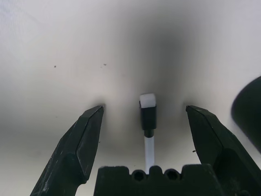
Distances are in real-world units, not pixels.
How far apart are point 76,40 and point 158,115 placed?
84 millimetres

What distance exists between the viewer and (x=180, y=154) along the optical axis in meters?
0.163

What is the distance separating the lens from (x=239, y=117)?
0.131 meters

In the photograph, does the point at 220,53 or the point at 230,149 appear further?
the point at 220,53

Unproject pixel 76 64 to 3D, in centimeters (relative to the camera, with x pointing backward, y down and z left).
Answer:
(-10.5, -2.2, 3.4)

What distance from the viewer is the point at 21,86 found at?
0.363ft

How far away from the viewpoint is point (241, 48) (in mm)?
107

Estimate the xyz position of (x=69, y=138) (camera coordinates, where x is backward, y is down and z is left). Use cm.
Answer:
(-8.0, 2.1, 2.9)

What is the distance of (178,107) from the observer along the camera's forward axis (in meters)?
0.131

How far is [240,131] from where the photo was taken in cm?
14.9

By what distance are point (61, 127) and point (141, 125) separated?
0.218ft

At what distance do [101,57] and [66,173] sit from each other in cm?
6.9

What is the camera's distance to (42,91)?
0.114m

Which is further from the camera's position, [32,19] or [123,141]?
[123,141]

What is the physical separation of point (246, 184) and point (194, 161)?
0.112 meters

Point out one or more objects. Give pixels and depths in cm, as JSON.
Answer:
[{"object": "pen", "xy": [148, 119], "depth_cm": 12.4}]

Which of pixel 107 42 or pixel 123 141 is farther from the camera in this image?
pixel 123 141

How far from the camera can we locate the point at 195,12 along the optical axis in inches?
3.66
